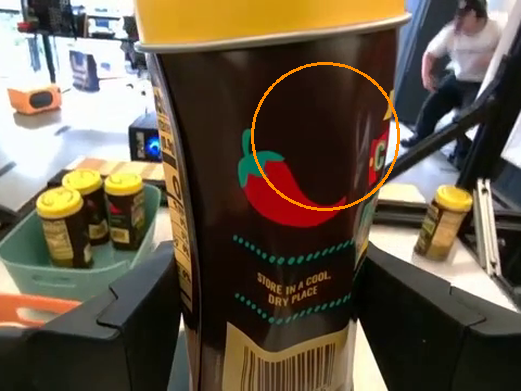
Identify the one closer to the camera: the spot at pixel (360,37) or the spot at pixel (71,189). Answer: the spot at pixel (360,37)
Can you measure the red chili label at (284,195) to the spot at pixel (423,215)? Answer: 26.0 inches
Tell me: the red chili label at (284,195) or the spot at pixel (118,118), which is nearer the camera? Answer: the red chili label at (284,195)
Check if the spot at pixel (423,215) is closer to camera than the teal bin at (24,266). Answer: no
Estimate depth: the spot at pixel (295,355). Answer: 3.2 inches
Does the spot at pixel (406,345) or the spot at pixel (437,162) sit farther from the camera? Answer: the spot at pixel (437,162)
